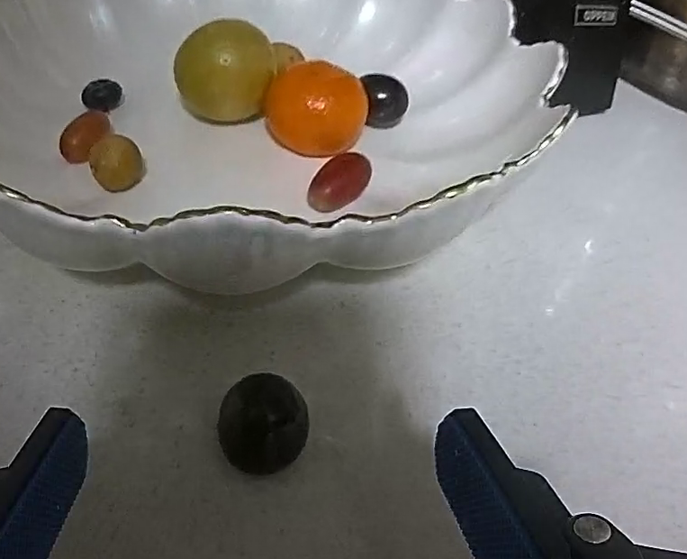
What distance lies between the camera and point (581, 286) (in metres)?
0.221

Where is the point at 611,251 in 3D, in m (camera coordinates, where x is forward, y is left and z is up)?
(0.240, -0.127, 0.012)

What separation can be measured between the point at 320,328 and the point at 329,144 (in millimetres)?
84

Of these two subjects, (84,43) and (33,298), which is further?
(84,43)

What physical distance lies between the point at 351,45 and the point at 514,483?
275mm

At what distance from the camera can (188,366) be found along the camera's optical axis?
17.4 cm

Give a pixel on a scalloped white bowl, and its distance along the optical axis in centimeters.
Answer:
(254, 253), 13.7 centimeters

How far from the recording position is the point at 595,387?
0.188 meters

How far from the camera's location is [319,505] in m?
0.149

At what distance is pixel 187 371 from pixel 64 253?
0.180 feet

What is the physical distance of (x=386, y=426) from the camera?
16.9 cm

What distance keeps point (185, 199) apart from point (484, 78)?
151 millimetres

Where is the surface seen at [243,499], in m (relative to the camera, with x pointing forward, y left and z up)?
(0.147, 0.027, -0.062)

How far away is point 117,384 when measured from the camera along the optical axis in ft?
0.541

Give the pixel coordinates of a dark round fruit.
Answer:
[263,426]

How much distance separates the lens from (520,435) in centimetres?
17.2

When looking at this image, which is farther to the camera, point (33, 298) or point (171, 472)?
point (33, 298)

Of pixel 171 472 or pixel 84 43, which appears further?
pixel 84 43

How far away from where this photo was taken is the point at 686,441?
0.175 metres
